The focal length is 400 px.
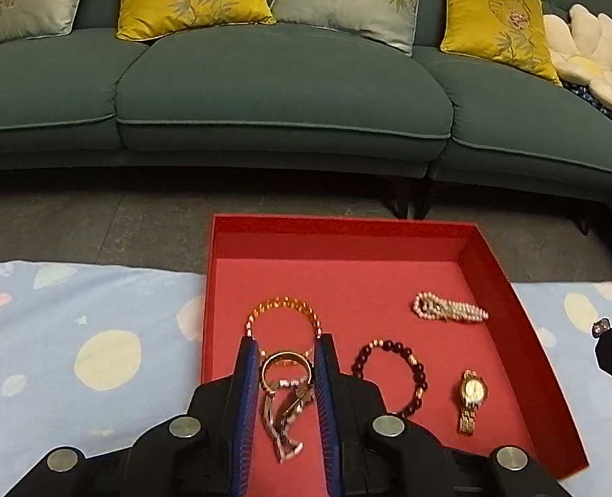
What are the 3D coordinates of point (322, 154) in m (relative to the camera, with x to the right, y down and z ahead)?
(0.035, -0.200, 0.844)

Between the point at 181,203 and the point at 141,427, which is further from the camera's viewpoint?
the point at 181,203

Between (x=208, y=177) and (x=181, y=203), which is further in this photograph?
(x=208, y=177)

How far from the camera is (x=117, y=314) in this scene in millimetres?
288

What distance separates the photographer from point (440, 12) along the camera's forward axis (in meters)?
1.08

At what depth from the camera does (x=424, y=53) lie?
3.386 feet

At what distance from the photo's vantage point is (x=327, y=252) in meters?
0.36

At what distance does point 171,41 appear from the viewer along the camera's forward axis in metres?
0.83

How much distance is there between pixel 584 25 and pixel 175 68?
1456 mm

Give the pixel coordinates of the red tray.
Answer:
(495,268)

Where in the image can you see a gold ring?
(285, 371)

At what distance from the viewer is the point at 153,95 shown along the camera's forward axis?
705mm

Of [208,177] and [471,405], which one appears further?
[208,177]

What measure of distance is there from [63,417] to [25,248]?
0.81 metres

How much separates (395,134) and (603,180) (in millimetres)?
666

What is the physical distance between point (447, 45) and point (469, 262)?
0.95m

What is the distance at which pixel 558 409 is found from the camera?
227mm

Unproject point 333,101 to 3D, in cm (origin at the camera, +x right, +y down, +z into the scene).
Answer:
(5.5, -28.8, 75.6)

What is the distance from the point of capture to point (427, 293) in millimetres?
327
